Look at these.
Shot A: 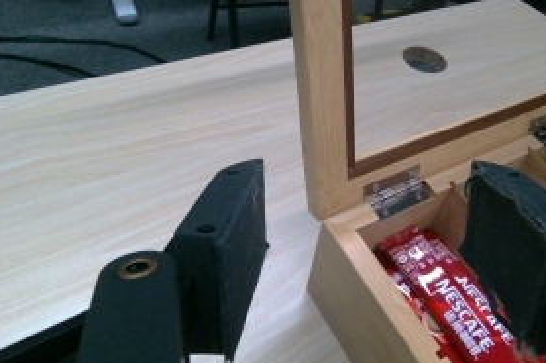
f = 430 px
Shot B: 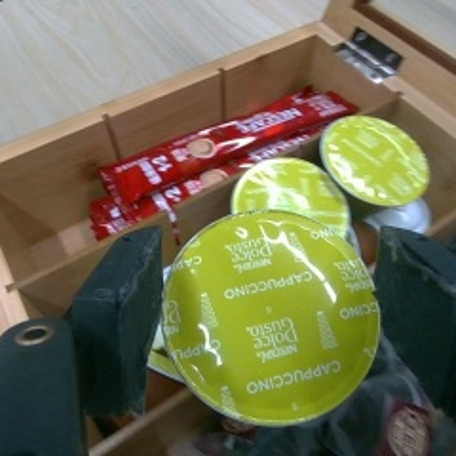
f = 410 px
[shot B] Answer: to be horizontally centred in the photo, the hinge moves left.
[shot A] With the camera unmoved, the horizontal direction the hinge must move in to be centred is left.
